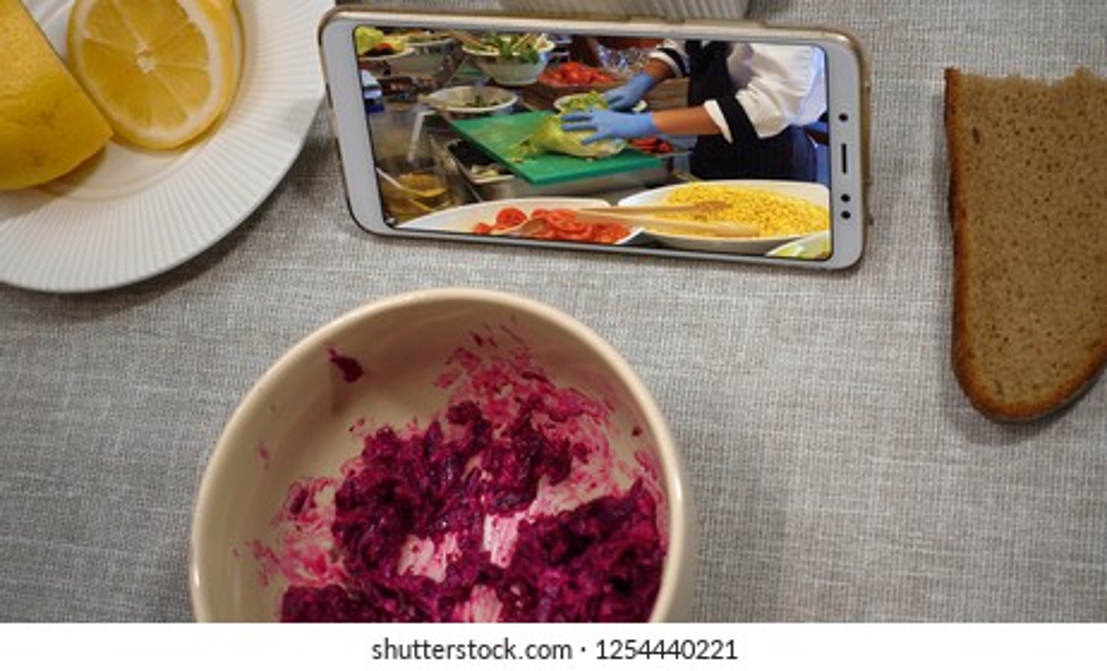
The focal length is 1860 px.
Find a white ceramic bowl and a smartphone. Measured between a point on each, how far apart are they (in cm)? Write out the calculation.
White ceramic bowl: pixel (401, 394), depth ≈ 54.3 cm
Smartphone: pixel (602, 195), depth ≈ 56.1 cm
Difference across the image ≈ 8.4 cm
Depth difference = 56.1 - 54.3 = 1.8 cm
Total distance = sqrt(difference across the image^2 + depth difference^2) = sqrt(8.4^2 + 1.8^2) = 8.6 cm
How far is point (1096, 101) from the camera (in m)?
0.540
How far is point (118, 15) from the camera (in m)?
0.595
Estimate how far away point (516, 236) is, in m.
0.575
